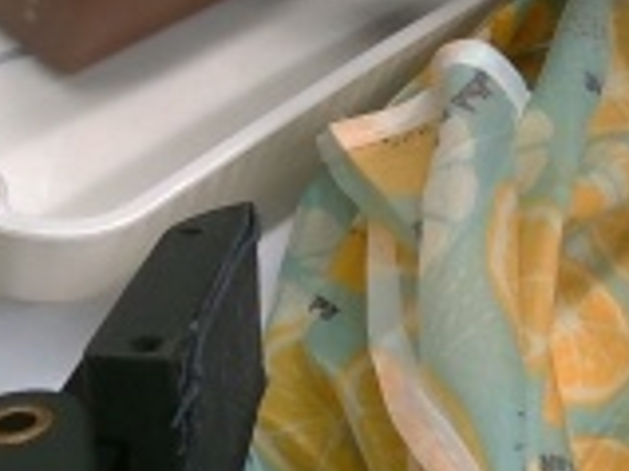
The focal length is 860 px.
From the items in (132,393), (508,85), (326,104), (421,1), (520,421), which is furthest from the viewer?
(421,1)

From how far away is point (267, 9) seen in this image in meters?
0.279

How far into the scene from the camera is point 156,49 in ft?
0.834

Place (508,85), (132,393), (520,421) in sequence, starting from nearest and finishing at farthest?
(132,393) → (520,421) → (508,85)

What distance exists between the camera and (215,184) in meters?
0.201

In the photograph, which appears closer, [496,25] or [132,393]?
[132,393]

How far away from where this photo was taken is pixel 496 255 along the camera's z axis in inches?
6.07

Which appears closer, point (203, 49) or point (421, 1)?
point (203, 49)

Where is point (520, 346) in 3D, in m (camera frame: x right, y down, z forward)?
(0.037, 0.020, 0.150)

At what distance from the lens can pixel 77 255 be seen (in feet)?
0.588

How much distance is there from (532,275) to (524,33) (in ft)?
0.400

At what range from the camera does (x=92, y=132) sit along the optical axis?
0.760 feet

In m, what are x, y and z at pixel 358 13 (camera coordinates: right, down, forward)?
(0.015, -0.075, 0.293)

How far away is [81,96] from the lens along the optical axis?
0.236m

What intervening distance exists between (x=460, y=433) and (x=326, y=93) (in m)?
0.104

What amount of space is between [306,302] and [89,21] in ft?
0.301

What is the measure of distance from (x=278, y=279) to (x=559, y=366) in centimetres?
8.4

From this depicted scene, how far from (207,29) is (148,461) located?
20.9 centimetres

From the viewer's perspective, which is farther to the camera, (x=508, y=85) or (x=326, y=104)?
(x=326, y=104)

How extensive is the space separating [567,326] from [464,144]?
10.4 centimetres

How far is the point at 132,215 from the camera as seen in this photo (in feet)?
0.588

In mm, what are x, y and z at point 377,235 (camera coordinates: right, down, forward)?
(14, 0, 192)

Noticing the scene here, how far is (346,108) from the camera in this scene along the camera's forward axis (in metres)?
0.230
